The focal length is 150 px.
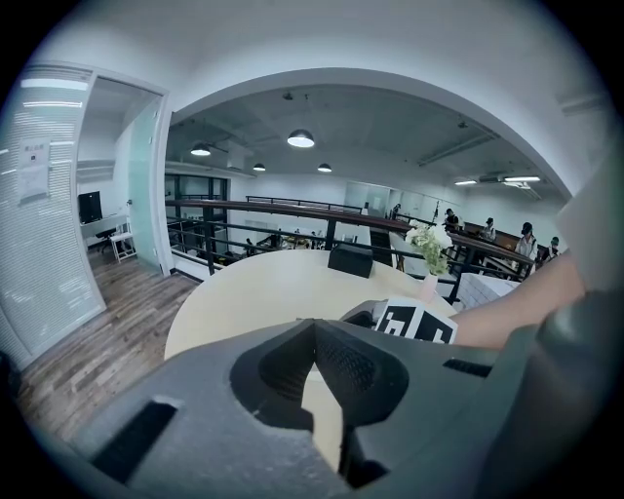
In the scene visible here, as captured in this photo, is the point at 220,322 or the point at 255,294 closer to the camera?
the point at 220,322

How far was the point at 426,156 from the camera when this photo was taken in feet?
13.594

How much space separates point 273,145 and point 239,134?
1.467 meters

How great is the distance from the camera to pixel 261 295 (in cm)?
45.7

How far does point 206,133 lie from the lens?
10.910 ft

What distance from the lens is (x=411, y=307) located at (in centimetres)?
12.3

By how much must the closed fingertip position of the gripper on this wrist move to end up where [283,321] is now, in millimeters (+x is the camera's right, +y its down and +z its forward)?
(-85, 148, 261)

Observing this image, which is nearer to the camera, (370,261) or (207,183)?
(370,261)

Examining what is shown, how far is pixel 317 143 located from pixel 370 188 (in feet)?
9.190

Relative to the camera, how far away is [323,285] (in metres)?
0.558

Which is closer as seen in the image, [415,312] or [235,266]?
[415,312]

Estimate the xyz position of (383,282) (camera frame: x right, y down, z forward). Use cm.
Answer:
(32.5, 15.9, 61.8)

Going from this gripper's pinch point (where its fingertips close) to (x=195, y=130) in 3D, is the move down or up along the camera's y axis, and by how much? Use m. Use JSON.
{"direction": "up", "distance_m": 3.521}

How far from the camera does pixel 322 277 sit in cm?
61.2

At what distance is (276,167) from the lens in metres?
5.801

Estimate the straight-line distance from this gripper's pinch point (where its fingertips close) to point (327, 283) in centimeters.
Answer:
47.9

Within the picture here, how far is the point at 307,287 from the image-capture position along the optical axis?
20.98 inches

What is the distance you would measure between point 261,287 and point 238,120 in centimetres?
514.4

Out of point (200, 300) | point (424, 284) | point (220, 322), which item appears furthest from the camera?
point (424, 284)

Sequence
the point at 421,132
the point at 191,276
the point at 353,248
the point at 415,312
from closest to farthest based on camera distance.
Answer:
the point at 415,312 → the point at 353,248 → the point at 191,276 → the point at 421,132

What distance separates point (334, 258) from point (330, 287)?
17.3 centimetres

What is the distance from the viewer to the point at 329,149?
5135mm

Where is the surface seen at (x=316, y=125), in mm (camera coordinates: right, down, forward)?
(139, -3682, 3680)

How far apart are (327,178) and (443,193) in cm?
512.2

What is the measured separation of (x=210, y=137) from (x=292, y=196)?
12.555 ft

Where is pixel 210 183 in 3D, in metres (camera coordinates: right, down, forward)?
(-4.253, -2.664, 5.160)

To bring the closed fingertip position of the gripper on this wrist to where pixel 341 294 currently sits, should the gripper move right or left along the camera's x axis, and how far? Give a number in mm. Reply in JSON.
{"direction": "right", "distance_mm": 100}
